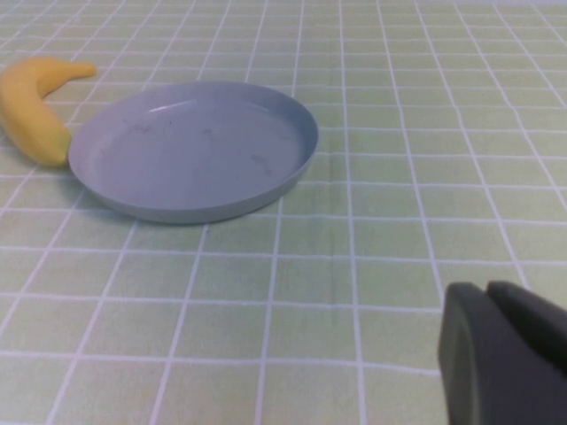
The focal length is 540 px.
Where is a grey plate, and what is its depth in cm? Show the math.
Position in the image: (193, 146)
Edge pixels: (68, 152), (314, 152)
Apparent size = 314 − 68 = 246 px
Real size ≈ 18.5 cm
Distance from the camera = focal length × real size / apparent size = 540 × 18.5 / 246 = 40.6 cm
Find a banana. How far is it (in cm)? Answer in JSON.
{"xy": [31, 105], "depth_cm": 42.5}
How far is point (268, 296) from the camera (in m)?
0.32
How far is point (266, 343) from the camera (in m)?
0.29
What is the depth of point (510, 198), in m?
0.38
